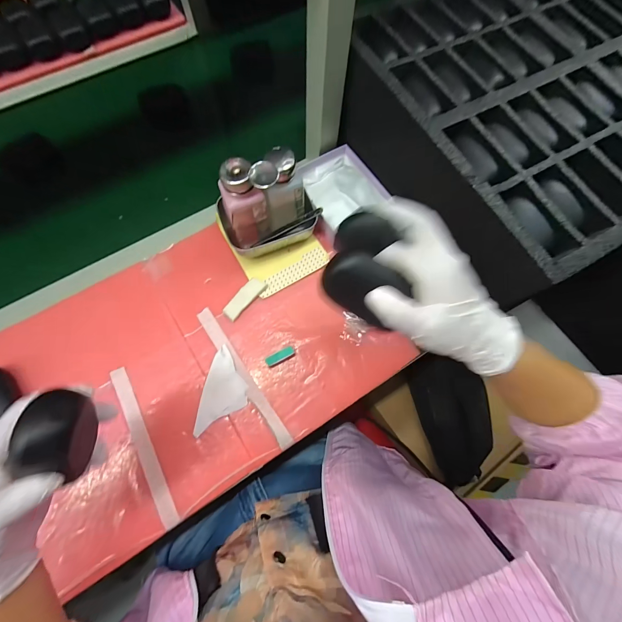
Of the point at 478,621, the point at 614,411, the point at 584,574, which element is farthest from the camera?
the point at 614,411

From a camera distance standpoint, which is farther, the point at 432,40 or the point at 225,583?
the point at 432,40

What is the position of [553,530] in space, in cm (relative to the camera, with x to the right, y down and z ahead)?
(16.5, 15.1, 19.6)

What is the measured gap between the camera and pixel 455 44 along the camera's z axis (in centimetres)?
38.2

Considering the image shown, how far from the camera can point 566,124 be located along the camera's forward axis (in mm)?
347

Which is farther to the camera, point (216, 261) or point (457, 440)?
point (457, 440)

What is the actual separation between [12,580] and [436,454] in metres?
0.58

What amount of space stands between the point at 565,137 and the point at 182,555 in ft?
2.43

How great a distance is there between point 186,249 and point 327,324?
0.25 m

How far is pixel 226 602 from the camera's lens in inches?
8.25

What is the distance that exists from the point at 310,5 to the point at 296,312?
0.35 m

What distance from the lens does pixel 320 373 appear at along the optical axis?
0.40m

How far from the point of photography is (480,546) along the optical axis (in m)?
0.19

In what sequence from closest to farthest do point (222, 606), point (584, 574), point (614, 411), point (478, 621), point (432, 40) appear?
point (478, 621), point (584, 574), point (222, 606), point (614, 411), point (432, 40)

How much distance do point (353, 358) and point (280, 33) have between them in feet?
2.13

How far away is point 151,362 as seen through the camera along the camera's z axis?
394 mm

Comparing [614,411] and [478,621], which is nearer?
[478,621]

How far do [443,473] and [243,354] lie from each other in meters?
0.45

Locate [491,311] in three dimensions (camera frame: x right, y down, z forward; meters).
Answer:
(0.147, 0.001, 0.238)

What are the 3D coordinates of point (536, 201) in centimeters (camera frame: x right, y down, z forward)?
(24.0, -11.6, 31.3)

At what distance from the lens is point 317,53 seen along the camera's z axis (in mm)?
351

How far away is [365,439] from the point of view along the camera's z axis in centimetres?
44.3

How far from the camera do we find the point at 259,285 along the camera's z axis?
426 mm
